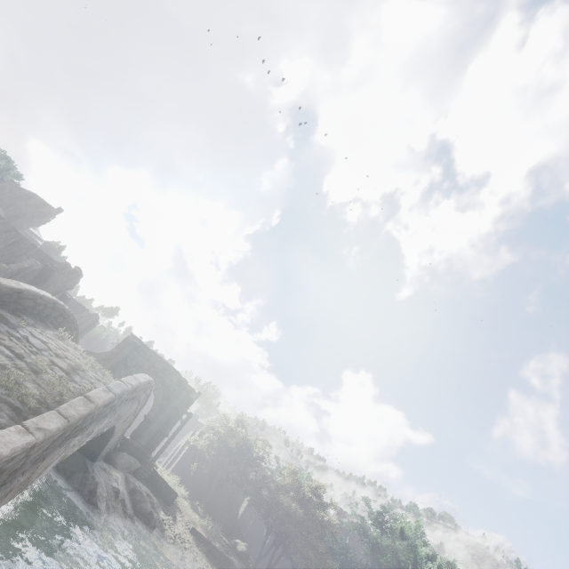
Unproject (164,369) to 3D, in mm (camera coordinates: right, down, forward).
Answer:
(-9752, 6873, 23031)

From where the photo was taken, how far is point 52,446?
4949 millimetres

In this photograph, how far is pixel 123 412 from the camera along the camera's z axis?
857 centimetres

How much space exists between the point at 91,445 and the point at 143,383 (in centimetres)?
604

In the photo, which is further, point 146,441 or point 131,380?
point 146,441

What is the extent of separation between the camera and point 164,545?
604 inches

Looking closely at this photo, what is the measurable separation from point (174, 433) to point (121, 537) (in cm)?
712

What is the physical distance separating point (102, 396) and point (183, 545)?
17.1m

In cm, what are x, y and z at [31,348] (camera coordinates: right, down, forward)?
(-585, 147, 658)

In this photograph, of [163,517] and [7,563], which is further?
[163,517]

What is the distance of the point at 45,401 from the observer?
544 cm

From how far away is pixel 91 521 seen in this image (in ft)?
33.4

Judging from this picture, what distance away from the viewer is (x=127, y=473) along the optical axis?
15.6 m

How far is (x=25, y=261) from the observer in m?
23.3

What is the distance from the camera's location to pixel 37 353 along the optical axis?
6.58 metres

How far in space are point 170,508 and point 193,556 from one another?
341 centimetres

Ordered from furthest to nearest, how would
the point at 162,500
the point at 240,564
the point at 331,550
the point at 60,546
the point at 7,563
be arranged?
the point at 331,550
the point at 240,564
the point at 162,500
the point at 60,546
the point at 7,563

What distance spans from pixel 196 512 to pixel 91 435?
888 inches

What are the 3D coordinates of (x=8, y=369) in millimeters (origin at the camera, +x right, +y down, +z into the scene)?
(-5257, 1617, 5418)

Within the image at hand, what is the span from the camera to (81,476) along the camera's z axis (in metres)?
10.8

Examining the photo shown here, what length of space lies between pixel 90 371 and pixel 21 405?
2.95 m

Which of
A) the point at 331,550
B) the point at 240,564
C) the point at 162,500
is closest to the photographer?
the point at 162,500

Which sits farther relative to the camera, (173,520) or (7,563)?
(173,520)
